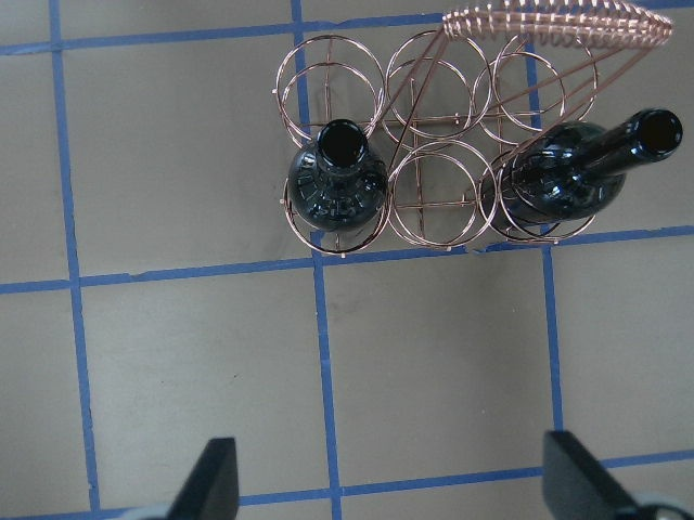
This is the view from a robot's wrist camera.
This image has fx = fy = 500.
What is the depth value of the spot at (x=323, y=264)? Answer in a sentence.
In camera coordinates, the spot at (x=323, y=264) has a depth of 51.2 cm.
Does the spot at (x=290, y=38) lie farther from the camera than the spot at (x=531, y=202)?
Yep
So how far away from us is the spot at (x=98, y=137) in this picture? Answer in a sentence.
The picture puts the spot at (x=98, y=137) at a depth of 50.1 cm.
